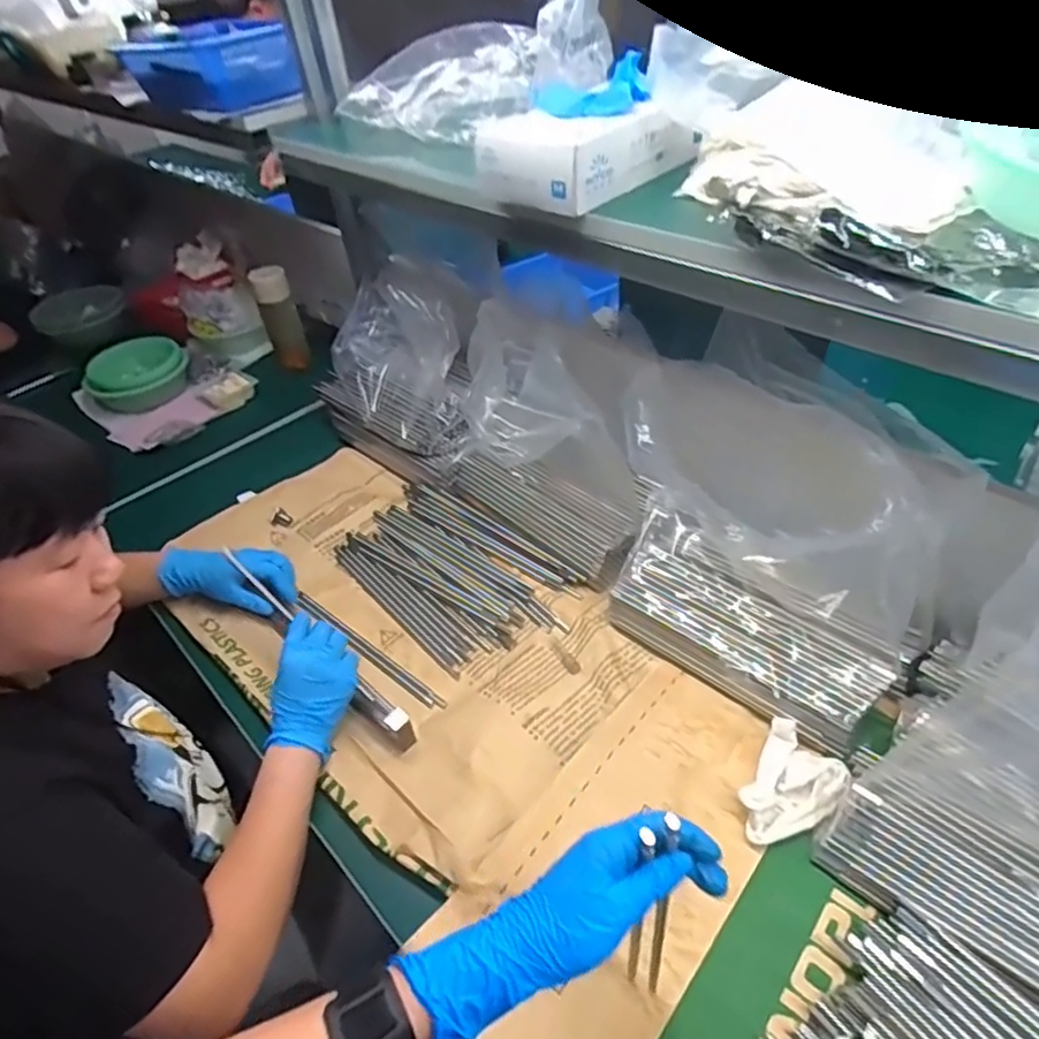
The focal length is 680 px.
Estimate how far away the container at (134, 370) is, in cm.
130.8
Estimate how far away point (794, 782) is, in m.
0.633
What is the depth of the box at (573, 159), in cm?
67.0
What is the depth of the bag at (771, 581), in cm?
69.9
